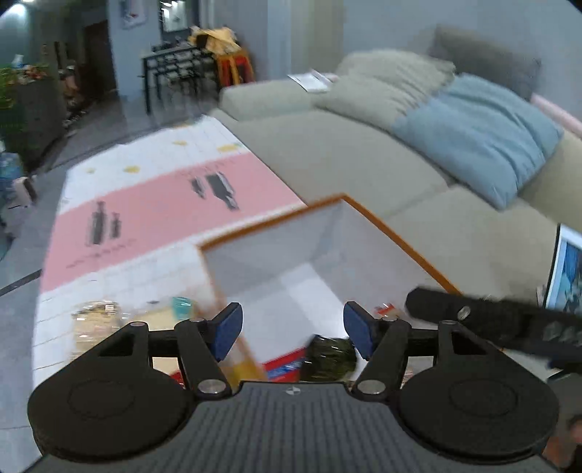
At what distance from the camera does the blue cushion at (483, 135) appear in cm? 54.7 cm
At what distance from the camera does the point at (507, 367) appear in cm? 5.4 cm
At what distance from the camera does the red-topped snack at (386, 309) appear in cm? 32.9 cm
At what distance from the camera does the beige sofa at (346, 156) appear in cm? 69.0 cm
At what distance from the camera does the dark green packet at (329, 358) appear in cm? 27.8 cm
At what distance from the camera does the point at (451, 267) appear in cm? 40.4 cm
